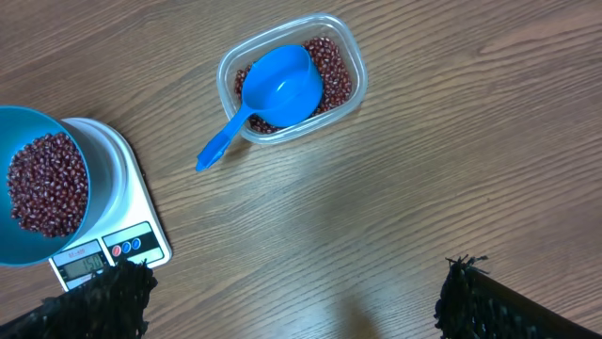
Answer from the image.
In the wrist view, the vertical jog that puts the tool tip in line with the bowl at (x=321, y=24) is 7.6 cm up.
The separation between the fingertips and the blue scoop at (x=283, y=81) measures 28.1 cm.
The straight-line distance between the gripper tips and the scale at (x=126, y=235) is 38.2 cm.
Looking through the camera, the bowl at (x=321, y=24) is about 33.9 cm away.
I need to move sideways to line up with the bowl at (x=321, y=24), and the move is 2.3 cm right.
